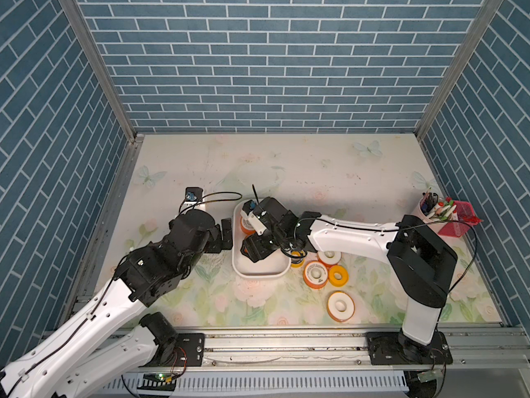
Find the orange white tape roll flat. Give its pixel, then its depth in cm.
(315, 274), 87.1 cm
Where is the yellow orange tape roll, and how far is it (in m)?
(338, 276), 0.871 m
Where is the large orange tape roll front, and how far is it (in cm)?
(341, 307), 82.0 cm
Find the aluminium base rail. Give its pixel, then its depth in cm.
(231, 350), 76.8 cm
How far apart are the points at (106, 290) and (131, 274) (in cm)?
4.0
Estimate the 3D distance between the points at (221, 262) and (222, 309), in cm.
12.9
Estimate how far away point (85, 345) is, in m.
0.43
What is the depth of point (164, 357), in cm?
66.0
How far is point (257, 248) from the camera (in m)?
0.78
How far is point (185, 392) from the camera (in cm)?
70.5
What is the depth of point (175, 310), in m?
0.82
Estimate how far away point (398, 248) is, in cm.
48.2
